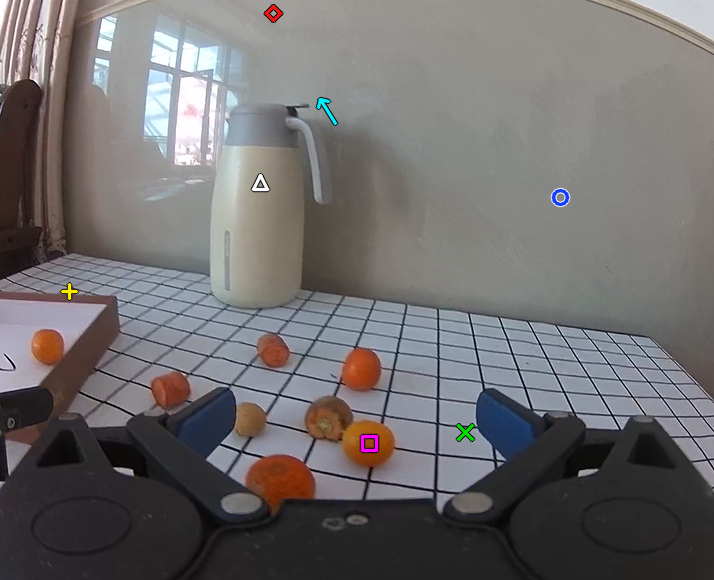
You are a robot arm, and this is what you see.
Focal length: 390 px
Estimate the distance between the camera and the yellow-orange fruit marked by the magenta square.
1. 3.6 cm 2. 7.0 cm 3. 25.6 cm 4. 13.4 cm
3.
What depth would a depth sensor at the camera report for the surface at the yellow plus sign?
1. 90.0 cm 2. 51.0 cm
2.
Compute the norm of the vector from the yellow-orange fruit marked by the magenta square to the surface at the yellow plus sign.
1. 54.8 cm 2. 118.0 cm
1.
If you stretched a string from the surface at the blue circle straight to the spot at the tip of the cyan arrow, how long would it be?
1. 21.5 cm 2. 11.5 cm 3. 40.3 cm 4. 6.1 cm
3.
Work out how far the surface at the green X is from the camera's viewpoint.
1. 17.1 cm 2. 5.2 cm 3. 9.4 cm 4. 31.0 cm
4.
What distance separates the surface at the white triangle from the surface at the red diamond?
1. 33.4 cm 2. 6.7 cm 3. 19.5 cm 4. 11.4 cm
1.
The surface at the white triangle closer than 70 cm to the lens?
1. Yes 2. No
1.
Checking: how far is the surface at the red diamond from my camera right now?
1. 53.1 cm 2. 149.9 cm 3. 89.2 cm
1.
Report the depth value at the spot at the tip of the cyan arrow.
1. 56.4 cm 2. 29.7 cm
1.
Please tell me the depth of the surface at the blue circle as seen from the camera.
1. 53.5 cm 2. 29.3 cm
1.
